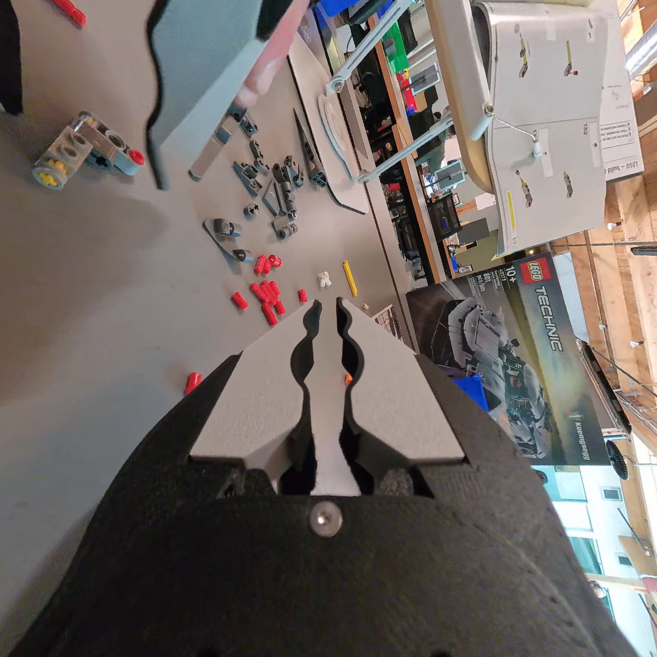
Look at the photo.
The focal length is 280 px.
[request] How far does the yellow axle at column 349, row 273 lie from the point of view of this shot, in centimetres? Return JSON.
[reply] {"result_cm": 32.3}
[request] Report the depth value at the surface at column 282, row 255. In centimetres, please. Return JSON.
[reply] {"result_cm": 21.7}
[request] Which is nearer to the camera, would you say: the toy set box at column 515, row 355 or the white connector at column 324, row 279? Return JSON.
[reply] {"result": "white connector"}
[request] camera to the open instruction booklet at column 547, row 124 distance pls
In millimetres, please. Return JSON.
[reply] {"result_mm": 318}
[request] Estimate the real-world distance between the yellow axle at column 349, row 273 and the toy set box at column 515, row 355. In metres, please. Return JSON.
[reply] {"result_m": 0.400}
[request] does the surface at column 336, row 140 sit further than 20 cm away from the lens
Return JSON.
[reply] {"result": true}
